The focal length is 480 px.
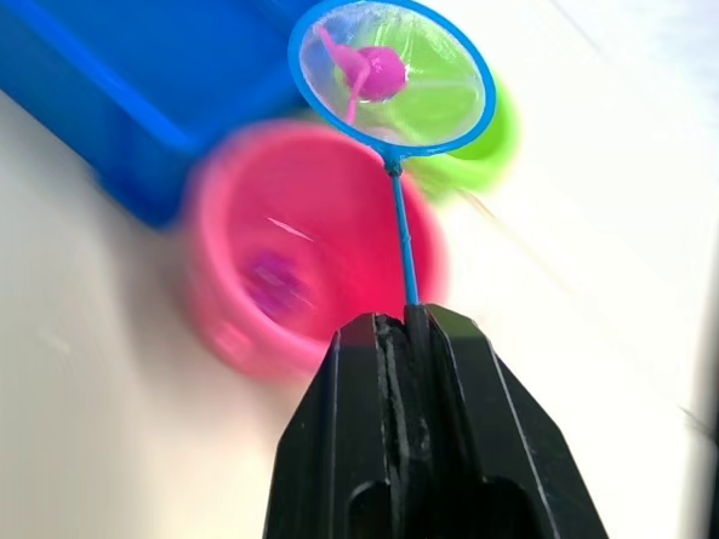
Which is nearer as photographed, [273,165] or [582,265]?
[273,165]

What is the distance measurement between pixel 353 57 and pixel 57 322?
0.570 ft

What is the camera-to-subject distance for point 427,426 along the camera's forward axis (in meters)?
0.064

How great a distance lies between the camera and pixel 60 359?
20.9 cm

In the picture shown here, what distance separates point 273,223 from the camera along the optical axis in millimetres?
248

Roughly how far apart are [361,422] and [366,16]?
17.5cm

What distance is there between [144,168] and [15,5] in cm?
7.6

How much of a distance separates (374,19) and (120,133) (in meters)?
0.120

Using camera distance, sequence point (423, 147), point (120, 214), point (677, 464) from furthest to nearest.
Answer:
point (677, 464) → point (120, 214) → point (423, 147)

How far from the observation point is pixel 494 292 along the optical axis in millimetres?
335

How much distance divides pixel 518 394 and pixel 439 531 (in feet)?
0.069

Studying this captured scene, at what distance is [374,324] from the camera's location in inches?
3.21

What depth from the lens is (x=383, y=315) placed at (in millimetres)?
87

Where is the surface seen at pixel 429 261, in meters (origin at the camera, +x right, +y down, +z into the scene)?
(0.033, -0.004, 0.220)

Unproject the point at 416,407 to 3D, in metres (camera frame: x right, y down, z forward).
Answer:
(0.008, 0.019, 0.066)

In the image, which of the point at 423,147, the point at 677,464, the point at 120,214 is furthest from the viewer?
the point at 677,464

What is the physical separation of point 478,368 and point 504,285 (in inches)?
11.44

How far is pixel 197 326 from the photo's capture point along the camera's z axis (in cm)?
23.6

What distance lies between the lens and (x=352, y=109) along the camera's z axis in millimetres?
177

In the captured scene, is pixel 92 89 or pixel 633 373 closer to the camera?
pixel 92 89

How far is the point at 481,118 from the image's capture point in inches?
7.15

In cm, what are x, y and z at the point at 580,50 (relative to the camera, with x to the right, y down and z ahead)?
(25.1, -25.0, 53.2)

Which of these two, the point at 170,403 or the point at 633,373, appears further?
the point at 633,373
